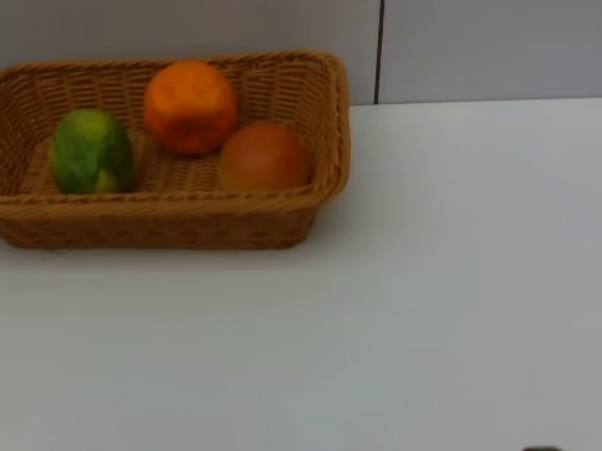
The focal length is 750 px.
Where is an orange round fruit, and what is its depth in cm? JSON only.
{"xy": [189, 100], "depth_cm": 56.7}
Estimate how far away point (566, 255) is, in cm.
51.8
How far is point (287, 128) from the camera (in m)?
0.612
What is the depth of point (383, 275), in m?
0.518
